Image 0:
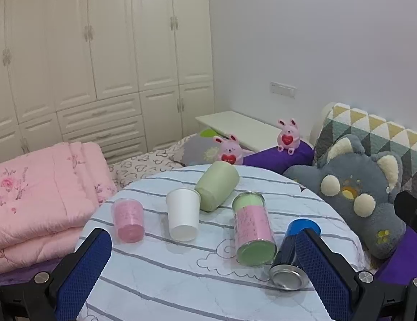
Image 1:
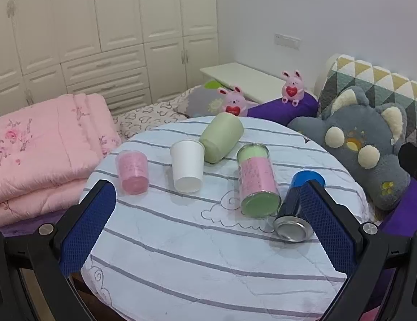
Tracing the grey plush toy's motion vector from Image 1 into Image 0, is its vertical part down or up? down
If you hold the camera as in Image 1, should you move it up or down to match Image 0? up
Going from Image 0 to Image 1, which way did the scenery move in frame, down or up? up
